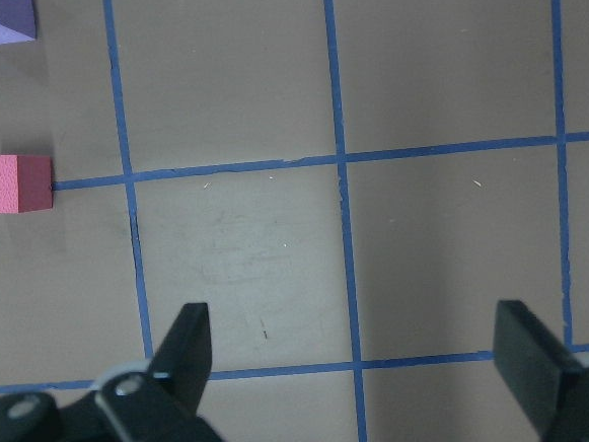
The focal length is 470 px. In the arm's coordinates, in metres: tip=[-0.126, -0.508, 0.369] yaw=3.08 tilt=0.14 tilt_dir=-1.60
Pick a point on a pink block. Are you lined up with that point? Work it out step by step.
Pink block: at (16, 185)
Spot straight below the gripper: (337, 210)
Offset right in the picture ≈ -0.323 m
Offset up in the picture ≈ 0.034 m
Picture right, in the arm's axes = (cos(yaw), sin(yaw)) = (cos(3.08), sin(3.08)) = (-0.998, 0.062)
Picture up, in the arm's axes = (-sin(yaw), cos(yaw)) = (-0.062, -0.998)
Move = offset right × picture right + offset up × picture up = -0.323 × (-0.998, 0.062) + 0.034 × (-0.062, -0.998) = (0.320, -0.054) m
New position = tip + move = (-0.126, -0.508) + (0.320, -0.054) = (0.194, -0.562) m
Distance to move = √(0.320² + (-0.054)²) = 0.325 m
Lined up (within 0.02 m)? 0.325 ≥ 0.02, so no
